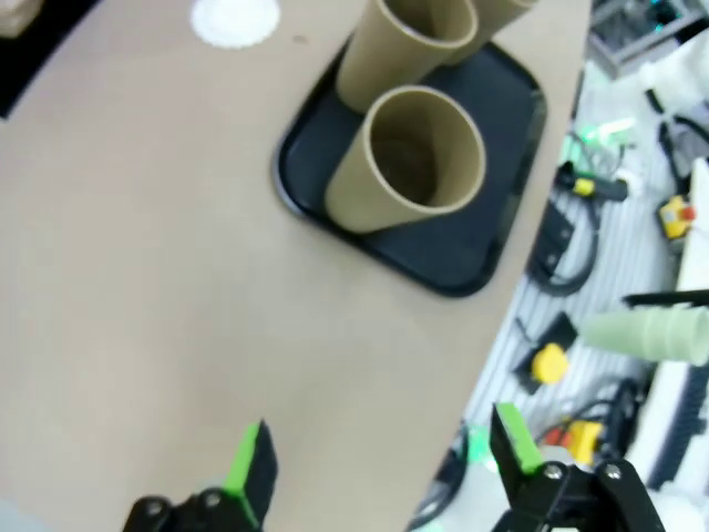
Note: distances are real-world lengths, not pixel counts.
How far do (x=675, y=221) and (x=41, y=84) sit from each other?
3.864 ft

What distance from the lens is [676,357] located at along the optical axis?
1.513 feet

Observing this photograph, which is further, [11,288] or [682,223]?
[682,223]

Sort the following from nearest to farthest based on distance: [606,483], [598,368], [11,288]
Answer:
1. [606,483]
2. [11,288]
3. [598,368]

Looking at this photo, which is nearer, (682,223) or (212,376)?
(212,376)

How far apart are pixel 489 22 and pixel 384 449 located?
44.8cm

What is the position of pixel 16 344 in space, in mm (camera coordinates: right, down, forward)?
(-336, 71, 293)

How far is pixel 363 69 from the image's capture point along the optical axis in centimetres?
32.5

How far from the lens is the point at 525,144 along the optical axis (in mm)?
466

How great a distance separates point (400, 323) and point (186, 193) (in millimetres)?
246

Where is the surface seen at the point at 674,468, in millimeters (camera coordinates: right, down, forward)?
(788, 483, 680)

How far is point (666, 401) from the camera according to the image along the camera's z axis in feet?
2.248

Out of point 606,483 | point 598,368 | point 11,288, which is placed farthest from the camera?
point 598,368

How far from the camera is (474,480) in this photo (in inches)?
20.47

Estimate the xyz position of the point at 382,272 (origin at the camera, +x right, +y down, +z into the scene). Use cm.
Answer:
(2.8, 0.0, 40.6)

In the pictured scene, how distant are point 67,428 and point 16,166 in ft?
0.887

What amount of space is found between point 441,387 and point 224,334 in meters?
0.231

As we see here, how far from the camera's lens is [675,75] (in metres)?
0.496

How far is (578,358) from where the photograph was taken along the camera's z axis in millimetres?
665

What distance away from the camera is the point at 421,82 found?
1.407ft

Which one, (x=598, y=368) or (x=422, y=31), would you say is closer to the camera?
(x=422, y=31)

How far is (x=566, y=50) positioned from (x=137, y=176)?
631mm

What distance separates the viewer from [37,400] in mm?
297
